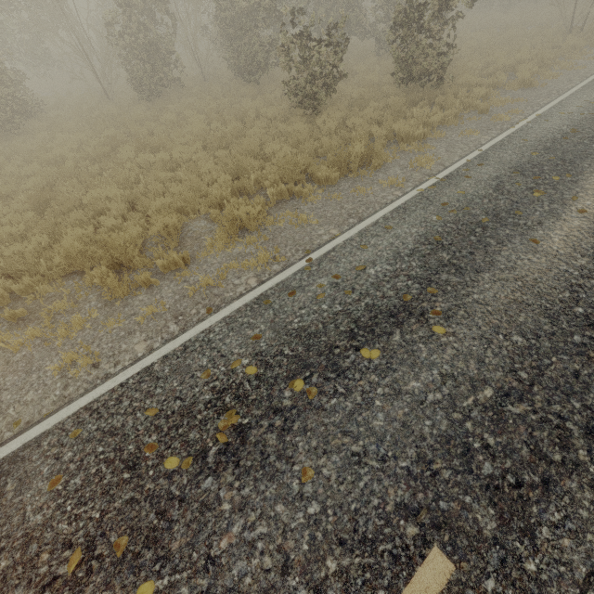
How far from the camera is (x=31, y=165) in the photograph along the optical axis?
10266 mm

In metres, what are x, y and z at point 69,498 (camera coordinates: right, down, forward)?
(-2.24, 1.98, 2.92)

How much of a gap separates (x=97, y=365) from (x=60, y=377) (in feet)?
1.69

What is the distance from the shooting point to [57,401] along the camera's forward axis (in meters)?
3.93

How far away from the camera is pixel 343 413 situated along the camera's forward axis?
314cm

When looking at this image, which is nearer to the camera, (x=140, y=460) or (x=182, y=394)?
(x=140, y=460)

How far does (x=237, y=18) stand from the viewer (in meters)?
14.0

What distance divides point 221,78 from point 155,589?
23478 millimetres

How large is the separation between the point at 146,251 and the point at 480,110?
35.9 feet

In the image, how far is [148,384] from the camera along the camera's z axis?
3.76 m

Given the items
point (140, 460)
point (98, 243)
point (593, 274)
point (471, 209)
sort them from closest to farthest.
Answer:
point (140, 460) → point (593, 274) → point (471, 209) → point (98, 243)

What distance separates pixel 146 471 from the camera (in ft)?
9.85

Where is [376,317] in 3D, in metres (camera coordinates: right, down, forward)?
(1.07, 0.28, 4.01)

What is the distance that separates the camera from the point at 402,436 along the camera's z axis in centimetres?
291

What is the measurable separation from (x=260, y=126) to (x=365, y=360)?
1026 centimetres

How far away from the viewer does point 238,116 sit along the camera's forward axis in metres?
11.7

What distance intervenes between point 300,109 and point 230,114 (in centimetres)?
368

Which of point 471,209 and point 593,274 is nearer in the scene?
point 593,274

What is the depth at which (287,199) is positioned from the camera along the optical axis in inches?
281

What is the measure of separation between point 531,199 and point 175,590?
7437 mm

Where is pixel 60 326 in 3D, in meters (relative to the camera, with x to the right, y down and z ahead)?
(-3.91, 0.48, 4.91)

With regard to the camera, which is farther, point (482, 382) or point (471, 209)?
point (471, 209)

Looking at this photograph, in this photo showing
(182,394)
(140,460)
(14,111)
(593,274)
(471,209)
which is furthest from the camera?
(14,111)
